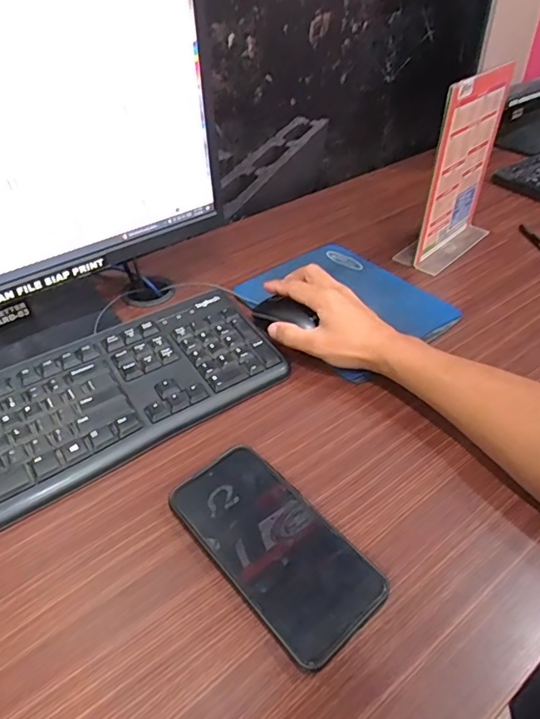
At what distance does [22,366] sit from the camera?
1.559 ft

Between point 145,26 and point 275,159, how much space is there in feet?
1.144

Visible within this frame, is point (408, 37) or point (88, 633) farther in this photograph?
point (408, 37)

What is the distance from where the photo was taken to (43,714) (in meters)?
0.295

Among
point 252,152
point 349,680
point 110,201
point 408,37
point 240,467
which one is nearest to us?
point 349,680

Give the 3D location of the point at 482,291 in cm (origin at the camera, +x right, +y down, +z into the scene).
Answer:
(27.4, -8.8, 64.5)

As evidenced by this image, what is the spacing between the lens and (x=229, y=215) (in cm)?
78.0

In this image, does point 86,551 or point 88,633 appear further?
point 86,551

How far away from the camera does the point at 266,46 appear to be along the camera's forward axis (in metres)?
0.662

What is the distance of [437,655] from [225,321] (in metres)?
0.345

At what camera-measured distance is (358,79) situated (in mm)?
799

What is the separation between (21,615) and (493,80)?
710mm

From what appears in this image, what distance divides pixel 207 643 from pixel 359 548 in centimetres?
12.2

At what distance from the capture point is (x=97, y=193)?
0.487 meters

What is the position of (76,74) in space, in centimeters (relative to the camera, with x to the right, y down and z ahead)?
(-16.6, -24.4, 42.7)

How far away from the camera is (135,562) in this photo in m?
0.358

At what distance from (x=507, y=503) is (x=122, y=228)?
0.439 metres

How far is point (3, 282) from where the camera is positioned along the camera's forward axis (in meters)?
0.468

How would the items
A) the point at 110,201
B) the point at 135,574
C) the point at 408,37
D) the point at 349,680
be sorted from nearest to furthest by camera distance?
1. the point at 349,680
2. the point at 135,574
3. the point at 110,201
4. the point at 408,37

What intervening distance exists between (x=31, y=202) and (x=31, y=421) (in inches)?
7.73

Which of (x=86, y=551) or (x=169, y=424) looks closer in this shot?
(x=86, y=551)

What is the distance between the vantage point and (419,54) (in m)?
0.860

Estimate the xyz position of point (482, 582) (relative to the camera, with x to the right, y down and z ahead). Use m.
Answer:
(0.148, 0.155, 0.348)
